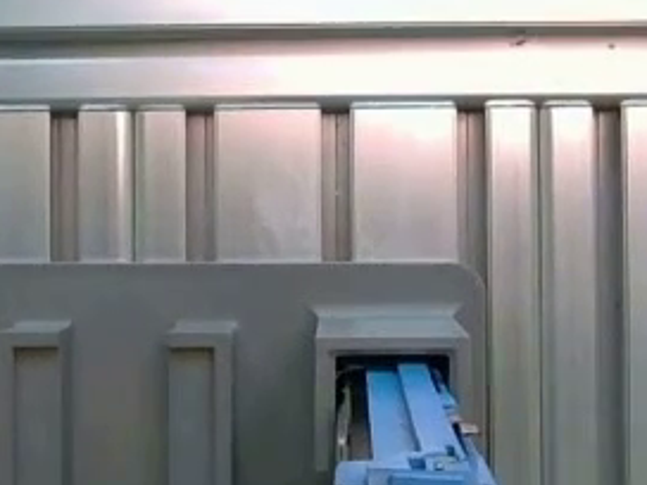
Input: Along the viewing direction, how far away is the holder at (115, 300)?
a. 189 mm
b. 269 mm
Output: b
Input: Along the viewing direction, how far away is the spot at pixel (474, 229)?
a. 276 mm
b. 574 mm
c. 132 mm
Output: a
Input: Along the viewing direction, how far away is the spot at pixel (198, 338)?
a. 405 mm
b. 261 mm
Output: b
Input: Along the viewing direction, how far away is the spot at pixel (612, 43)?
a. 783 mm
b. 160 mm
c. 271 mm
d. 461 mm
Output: c
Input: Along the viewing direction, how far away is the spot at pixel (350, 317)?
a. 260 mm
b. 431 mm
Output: a
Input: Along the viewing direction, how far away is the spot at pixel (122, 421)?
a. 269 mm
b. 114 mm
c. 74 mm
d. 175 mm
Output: a
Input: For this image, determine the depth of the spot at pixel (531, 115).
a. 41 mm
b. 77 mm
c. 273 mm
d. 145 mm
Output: c
